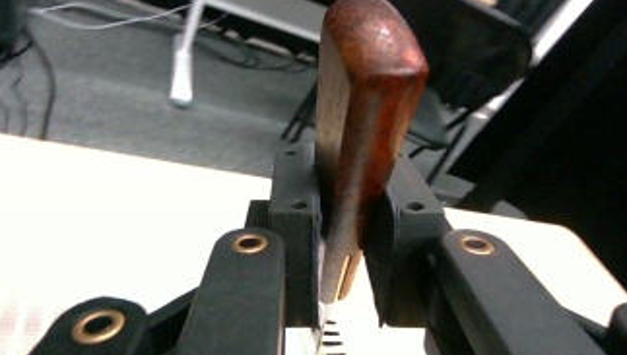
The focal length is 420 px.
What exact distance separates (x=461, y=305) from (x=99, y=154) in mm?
353

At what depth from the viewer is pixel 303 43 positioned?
6.687ft

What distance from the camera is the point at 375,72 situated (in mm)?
59

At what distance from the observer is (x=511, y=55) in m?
0.959

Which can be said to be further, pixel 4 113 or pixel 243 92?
pixel 243 92

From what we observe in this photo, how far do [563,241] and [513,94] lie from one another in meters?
0.927

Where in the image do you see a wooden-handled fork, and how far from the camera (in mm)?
(362, 136), 67 mm

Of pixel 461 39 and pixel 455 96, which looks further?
pixel 455 96

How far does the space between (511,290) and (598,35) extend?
1498 mm

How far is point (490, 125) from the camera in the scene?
4.866 feet

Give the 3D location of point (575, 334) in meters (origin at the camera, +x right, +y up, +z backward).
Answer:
(0.033, -0.020, -0.054)

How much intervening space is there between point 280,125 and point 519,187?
35.03 inches

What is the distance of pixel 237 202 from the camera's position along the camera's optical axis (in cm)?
38.3

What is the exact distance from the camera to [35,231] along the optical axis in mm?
277

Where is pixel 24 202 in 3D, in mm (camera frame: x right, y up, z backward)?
(-203, -18, -287)

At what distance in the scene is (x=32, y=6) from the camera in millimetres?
1381

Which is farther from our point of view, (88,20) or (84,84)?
(88,20)

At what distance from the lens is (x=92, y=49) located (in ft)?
4.667
